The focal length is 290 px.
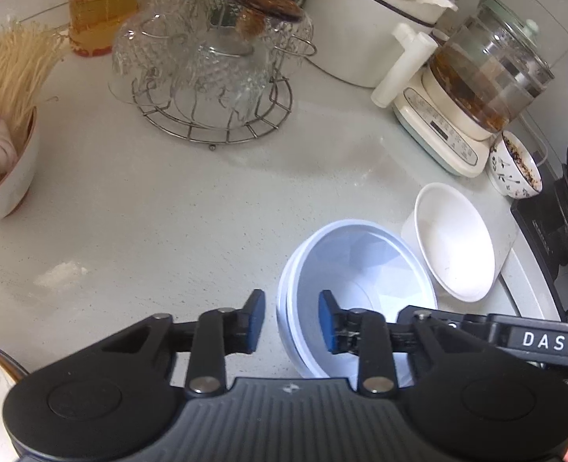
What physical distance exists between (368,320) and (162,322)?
7.1 centimetres

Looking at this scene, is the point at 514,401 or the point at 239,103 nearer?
the point at 514,401

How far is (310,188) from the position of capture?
0.886 feet

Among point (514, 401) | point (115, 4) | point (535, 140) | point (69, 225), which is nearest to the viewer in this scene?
point (514, 401)

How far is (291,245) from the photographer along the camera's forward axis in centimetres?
24.0

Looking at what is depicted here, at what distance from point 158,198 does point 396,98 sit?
1.014ft

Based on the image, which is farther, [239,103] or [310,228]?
[310,228]

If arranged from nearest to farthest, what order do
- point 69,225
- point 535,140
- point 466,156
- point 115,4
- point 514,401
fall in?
1. point 514,401
2. point 69,225
3. point 115,4
4. point 466,156
5. point 535,140

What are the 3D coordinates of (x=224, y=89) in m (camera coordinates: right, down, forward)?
(-0.043, -0.101, 0.193)

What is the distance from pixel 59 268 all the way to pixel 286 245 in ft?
0.599

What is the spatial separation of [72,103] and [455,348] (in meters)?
0.351

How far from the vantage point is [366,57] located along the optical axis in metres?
0.313

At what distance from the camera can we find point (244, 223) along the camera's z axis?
235 millimetres

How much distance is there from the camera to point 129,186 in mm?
215

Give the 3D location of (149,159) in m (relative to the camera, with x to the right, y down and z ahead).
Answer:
(-0.115, -0.060, 0.229)

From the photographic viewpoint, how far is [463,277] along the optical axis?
0.266 metres

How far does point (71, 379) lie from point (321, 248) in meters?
0.158

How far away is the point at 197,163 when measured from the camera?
0.243 metres

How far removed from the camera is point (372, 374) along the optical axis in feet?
0.208

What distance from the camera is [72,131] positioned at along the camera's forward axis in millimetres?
214

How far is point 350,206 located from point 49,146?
29.6 centimetres

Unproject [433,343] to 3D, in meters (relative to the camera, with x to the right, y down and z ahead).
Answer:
(0.044, 0.033, 0.074)

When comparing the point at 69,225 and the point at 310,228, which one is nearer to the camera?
the point at 69,225
